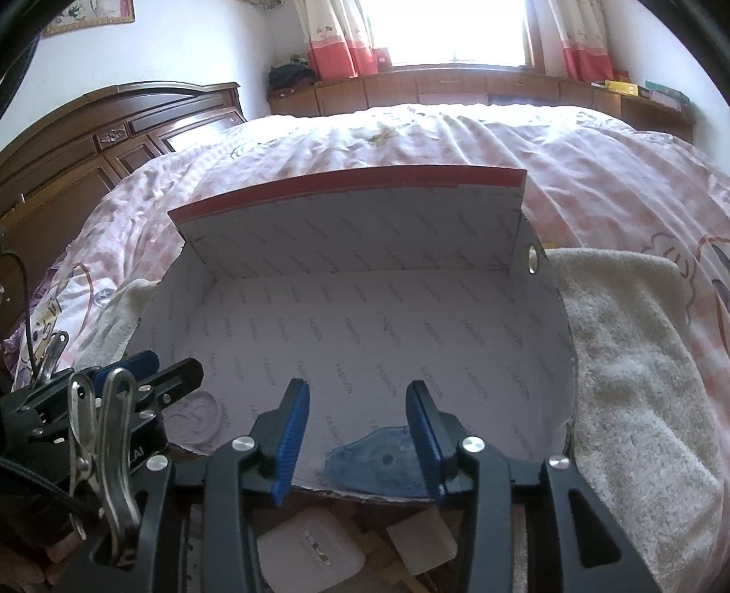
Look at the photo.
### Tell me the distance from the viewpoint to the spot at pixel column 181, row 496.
Close to 5.6 cm.

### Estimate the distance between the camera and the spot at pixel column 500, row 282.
That's 20.3 cm.

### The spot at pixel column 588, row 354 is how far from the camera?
15.3 cm.

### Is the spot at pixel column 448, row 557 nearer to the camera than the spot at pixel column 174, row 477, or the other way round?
Closer: the spot at pixel column 174, row 477

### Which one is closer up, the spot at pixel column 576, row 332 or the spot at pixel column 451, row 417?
The spot at pixel column 451, row 417 is closer.

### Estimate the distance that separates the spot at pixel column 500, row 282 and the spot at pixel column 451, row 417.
Estimated: 14.3 cm.

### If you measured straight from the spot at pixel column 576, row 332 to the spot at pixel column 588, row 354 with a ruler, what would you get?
The distance is about 1.9 cm.

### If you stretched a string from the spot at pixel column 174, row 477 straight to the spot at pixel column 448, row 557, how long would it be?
Looks like 11.2 cm.

